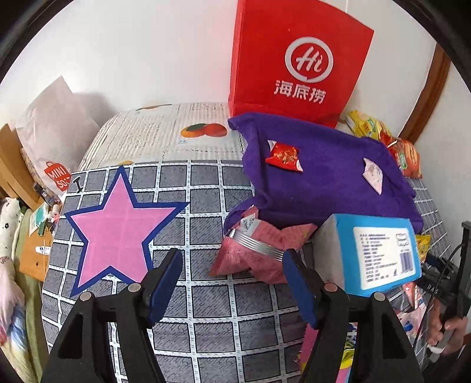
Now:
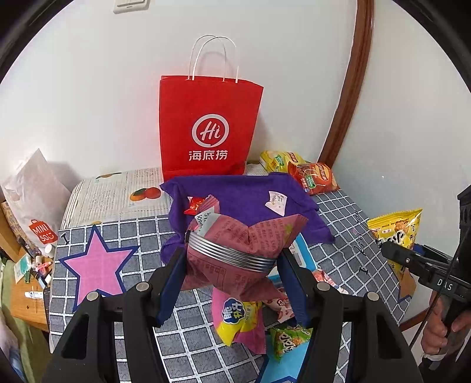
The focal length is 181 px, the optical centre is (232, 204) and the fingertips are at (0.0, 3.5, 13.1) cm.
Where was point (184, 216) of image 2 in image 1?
[264, 166]
